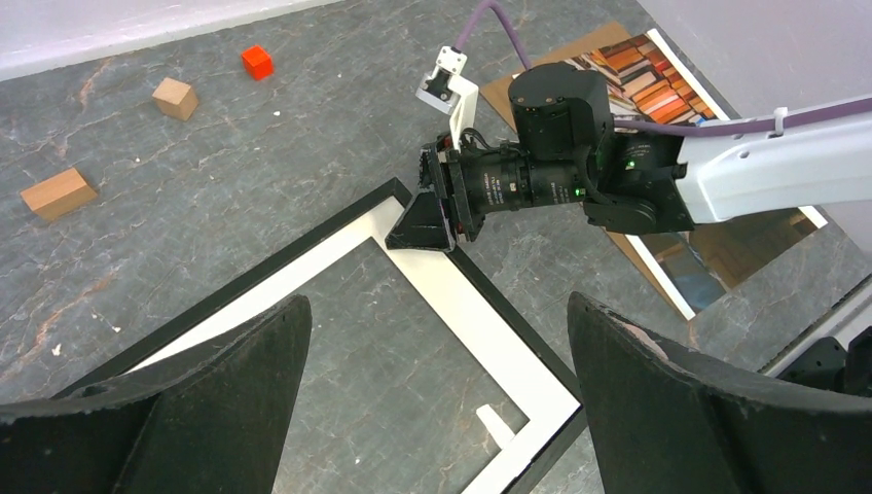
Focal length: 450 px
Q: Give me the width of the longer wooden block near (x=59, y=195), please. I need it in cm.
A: Something like 3.5 centimetres.
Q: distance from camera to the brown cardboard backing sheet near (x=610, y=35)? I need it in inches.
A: About 27.8 inches.
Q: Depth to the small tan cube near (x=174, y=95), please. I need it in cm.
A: Estimated at 48.4 centimetres.
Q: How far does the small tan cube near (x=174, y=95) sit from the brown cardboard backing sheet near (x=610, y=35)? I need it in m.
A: It's about 0.628 metres.
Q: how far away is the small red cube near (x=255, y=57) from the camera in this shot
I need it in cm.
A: 53.1 centimetres.
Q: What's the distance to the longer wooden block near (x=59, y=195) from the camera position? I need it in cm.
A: 42.5 centimetres.
